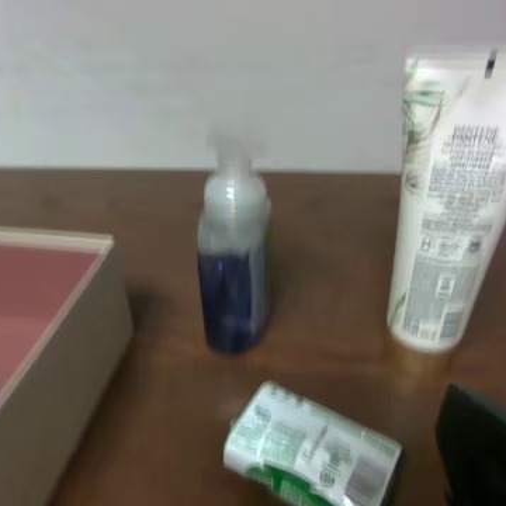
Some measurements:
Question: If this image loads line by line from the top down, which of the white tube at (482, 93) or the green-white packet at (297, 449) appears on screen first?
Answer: The white tube.

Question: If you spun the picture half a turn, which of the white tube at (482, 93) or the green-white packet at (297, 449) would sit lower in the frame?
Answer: The white tube.

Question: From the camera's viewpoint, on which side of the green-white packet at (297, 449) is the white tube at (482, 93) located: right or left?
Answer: Right.

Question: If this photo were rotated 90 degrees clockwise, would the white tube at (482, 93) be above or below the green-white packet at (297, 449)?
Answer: Below.

